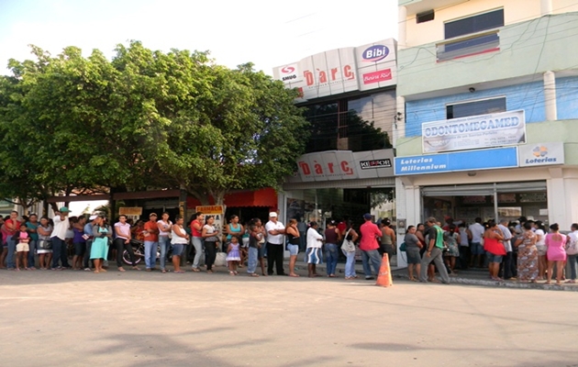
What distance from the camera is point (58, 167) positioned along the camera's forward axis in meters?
14.6

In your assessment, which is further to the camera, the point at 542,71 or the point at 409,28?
the point at 409,28

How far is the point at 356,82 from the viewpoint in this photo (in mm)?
17469

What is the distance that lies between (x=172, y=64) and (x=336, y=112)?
6908 millimetres

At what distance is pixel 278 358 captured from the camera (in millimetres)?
4898

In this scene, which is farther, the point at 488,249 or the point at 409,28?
the point at 409,28

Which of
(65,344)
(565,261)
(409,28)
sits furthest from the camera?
(409,28)

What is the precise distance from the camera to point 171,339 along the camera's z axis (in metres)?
5.66

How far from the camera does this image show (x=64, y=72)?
1297cm

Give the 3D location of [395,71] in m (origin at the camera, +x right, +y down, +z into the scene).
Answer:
(3.70, -3.89, 16.73)

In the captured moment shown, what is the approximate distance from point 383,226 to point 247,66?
7.54m

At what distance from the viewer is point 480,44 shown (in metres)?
15.1

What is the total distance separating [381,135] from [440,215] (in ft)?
11.4

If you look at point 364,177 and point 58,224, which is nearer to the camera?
point 58,224

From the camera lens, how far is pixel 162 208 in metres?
23.3

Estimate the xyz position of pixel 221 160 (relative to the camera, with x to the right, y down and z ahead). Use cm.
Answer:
(-220, -76, 1577)

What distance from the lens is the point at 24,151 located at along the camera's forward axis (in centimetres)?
1537

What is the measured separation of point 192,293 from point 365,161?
9628 mm

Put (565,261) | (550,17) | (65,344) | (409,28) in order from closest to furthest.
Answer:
(65,344) < (565,261) < (550,17) < (409,28)

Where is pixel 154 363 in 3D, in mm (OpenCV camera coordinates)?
(-1309, 1756, 4715)

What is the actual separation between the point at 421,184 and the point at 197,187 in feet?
25.6

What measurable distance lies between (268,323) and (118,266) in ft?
27.2

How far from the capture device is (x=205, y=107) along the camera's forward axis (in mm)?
14898
